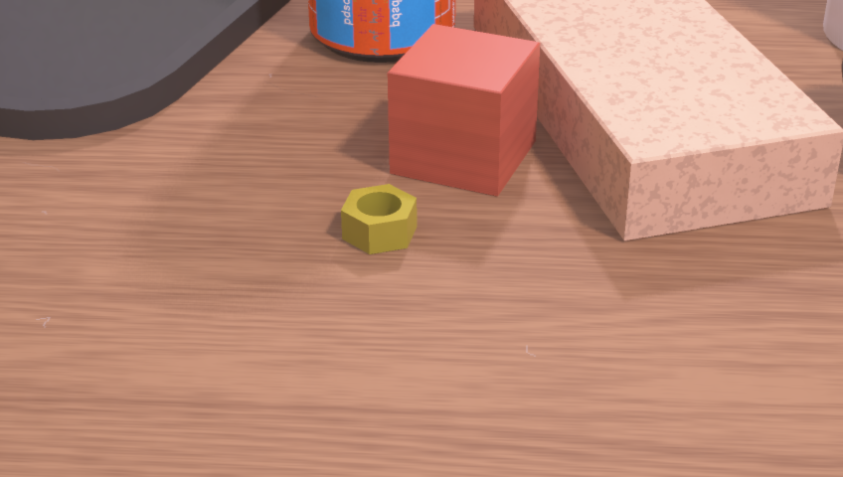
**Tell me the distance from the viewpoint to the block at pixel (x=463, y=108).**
The depth is 0.399 m.

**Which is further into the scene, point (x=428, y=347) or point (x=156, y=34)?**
Point (x=156, y=34) is deeper.

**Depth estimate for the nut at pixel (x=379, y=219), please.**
It's roughly 0.383 m from the lens.

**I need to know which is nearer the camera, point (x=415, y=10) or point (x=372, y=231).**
Pretty sure it's point (x=372, y=231).

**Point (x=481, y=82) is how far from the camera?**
I'd say 0.396 m.

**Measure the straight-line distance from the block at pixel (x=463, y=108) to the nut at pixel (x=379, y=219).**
The distance is about 0.043 m.

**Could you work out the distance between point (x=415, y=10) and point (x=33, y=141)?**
Close to 0.135 m.

